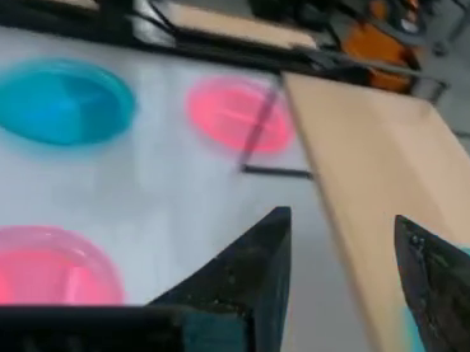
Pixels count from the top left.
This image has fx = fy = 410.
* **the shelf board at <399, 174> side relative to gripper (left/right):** right
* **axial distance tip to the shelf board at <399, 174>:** 239 millimetres
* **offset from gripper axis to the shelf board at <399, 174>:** right 80 millimetres, down 92 millimetres
